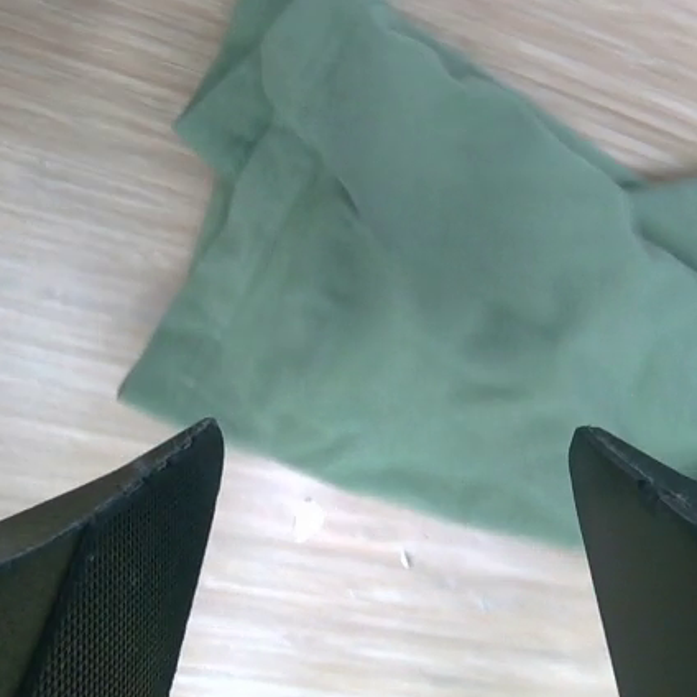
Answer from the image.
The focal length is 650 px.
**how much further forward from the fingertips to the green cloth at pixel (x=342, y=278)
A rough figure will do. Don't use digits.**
Eighty-two millimetres

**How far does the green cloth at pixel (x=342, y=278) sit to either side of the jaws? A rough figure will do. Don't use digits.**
Twenty-one millimetres to the left

